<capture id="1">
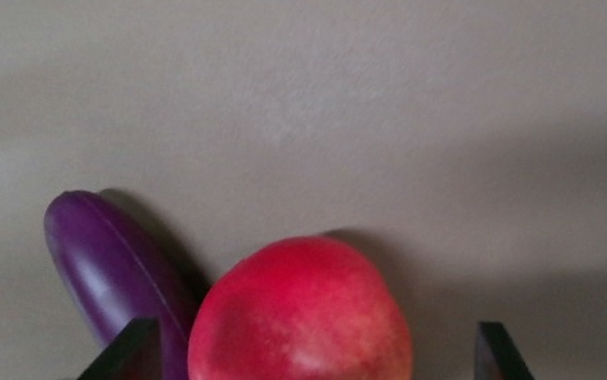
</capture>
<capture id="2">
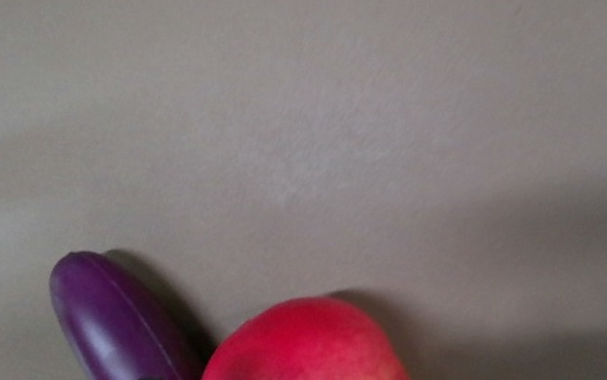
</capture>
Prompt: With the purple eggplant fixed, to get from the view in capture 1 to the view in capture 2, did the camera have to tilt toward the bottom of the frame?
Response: No.

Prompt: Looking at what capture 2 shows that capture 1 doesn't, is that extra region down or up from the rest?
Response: Up.

